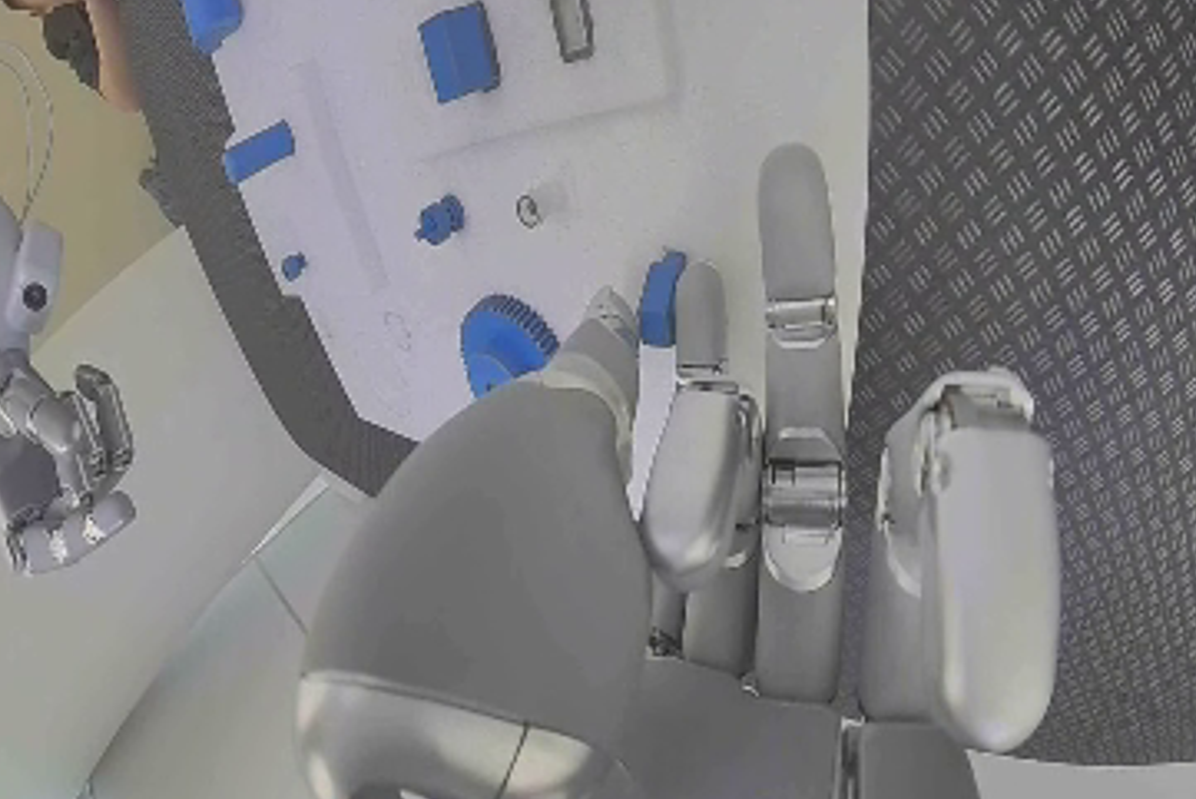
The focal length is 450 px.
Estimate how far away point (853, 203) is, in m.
0.107
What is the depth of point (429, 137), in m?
0.159
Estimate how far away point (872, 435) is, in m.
0.145
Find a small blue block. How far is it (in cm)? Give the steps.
Position in the image: (462, 51)
Edges: (449, 10), (470, 94)
Size in pixels = sqrt((470 - 449)^2 + (94 - 10)^2) = 87 px
Actual size: about 2.2 cm
Distance from the camera = focal length * actual size / size in pixels = 450 * 2.2 / 87 = 11.4 cm
